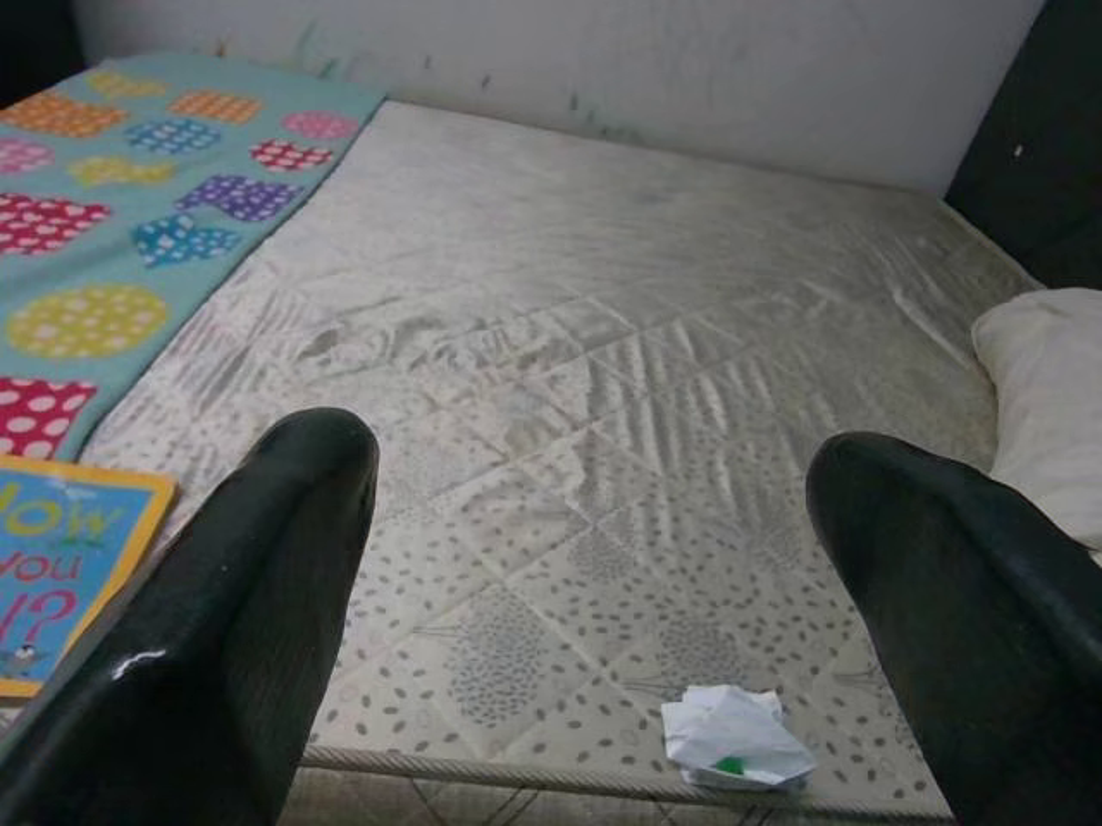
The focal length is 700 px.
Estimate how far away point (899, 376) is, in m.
0.924
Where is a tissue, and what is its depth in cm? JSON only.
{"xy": [739, 735], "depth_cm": 43.4}
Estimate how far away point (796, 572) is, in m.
0.601
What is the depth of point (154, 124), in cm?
113.4
